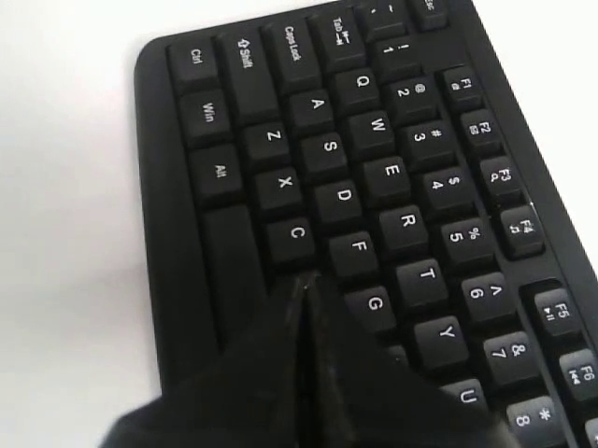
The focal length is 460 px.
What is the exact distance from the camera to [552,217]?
0.16 m

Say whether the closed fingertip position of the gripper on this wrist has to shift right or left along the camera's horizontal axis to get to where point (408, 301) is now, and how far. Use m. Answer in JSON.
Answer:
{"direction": "right", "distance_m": 0.033}

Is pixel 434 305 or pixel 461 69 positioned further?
pixel 461 69

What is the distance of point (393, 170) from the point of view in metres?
0.16

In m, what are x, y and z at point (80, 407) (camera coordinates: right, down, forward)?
(-0.071, 0.066, 0.152)

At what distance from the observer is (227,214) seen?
0.16 metres

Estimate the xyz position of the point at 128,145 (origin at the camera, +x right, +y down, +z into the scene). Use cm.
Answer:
(-6.7, -2.4, 18.2)

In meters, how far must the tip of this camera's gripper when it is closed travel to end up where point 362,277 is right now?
0.04

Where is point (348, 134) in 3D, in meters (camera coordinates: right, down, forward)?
(0.018, -0.026, 0.166)

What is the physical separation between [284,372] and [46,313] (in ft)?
0.41

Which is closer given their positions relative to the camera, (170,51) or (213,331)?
(213,331)

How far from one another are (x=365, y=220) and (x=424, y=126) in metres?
0.04

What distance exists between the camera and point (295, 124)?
0.17 metres

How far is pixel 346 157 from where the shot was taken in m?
0.16

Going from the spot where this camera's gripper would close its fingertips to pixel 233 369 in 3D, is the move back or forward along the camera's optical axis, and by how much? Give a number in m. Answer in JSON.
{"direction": "back", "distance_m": 0.048}

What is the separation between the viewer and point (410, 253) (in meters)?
0.15

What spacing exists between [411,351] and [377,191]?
2.07 inches

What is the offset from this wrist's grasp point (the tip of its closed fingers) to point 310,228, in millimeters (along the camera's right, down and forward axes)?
(3, -26, 36)

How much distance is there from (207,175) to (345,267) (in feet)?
0.19

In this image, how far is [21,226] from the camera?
171mm

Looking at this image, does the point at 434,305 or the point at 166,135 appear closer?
the point at 434,305

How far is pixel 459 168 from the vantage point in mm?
161

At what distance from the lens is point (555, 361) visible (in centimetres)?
14.1

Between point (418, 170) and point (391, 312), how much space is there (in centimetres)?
5.1

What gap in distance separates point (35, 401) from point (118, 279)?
46mm
